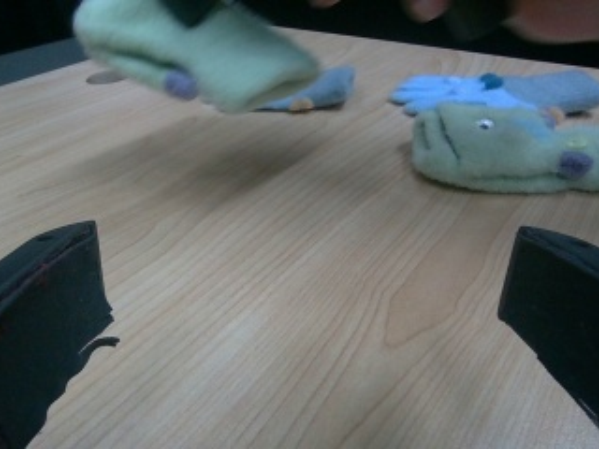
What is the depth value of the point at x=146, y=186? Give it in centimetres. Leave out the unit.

24.2

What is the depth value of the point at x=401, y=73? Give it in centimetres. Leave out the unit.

38.6

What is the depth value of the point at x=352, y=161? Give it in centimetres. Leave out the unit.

26.0

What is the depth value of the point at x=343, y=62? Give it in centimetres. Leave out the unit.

41.9

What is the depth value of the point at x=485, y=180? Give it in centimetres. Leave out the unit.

22.6

